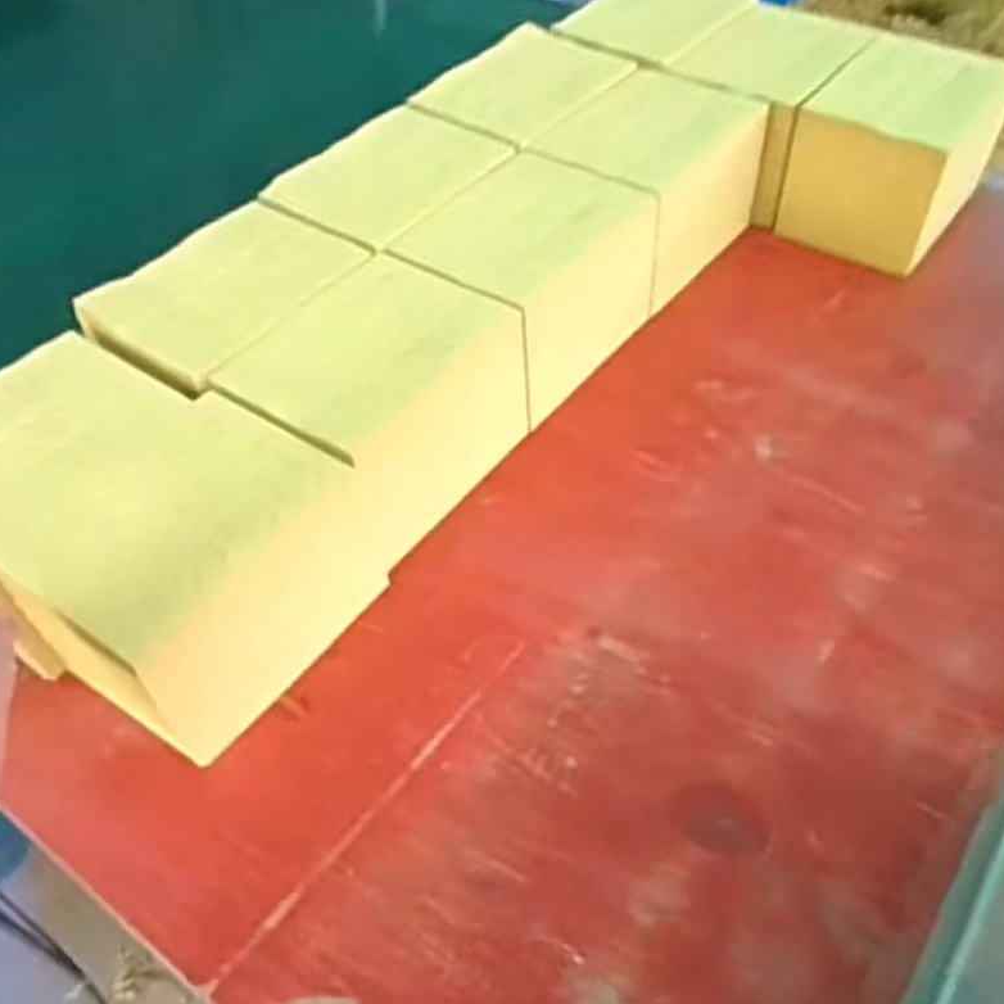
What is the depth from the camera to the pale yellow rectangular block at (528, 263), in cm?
72.0
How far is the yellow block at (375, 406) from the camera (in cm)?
64.3
